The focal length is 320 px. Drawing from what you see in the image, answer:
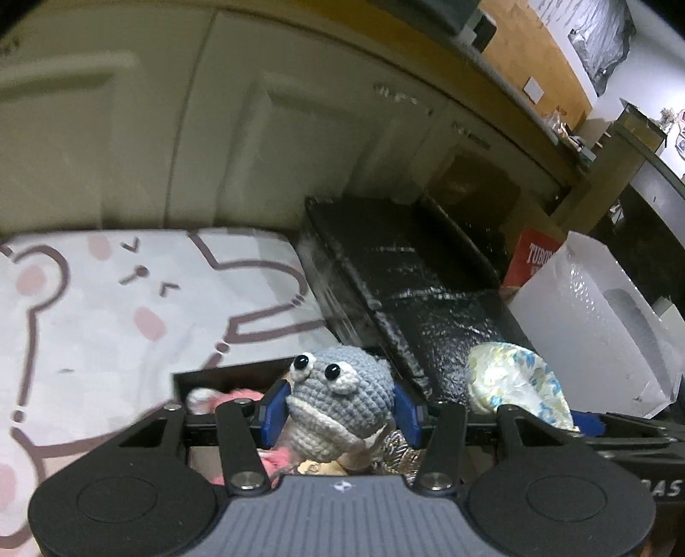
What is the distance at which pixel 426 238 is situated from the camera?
1.524ft

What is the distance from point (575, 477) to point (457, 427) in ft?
0.129

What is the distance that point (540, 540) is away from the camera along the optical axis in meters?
0.038

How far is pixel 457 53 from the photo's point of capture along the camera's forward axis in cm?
29.1

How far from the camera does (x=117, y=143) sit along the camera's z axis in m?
0.252

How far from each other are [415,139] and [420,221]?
0.136 meters

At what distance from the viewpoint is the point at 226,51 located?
231 mm

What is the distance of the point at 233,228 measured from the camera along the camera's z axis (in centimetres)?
42.8

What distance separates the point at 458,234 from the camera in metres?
0.432

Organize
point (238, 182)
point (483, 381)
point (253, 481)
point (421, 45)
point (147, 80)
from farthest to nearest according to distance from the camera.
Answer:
point (238, 182), point (421, 45), point (147, 80), point (483, 381), point (253, 481)

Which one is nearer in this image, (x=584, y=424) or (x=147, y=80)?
(x=584, y=424)

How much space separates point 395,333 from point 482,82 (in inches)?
15.36

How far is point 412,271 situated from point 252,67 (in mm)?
312

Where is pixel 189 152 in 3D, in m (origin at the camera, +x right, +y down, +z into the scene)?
(-0.183, -0.192, 0.312)

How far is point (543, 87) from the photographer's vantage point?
1.081m

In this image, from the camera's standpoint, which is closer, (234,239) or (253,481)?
(253,481)

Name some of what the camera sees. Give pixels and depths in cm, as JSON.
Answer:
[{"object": "dark open box", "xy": [223, 372], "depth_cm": 22.8}, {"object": "bear-print mat", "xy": [107, 309], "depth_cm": 26.9}, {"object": "grey crochet toy", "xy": [338, 403], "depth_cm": 12.5}, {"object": "frosted white bin", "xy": [600, 325], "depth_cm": 38.2}, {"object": "cream cabinet doors", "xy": [128, 128], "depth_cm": 24.7}]

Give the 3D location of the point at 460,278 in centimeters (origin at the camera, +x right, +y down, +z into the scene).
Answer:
(16.2, -5.1, 43.0)
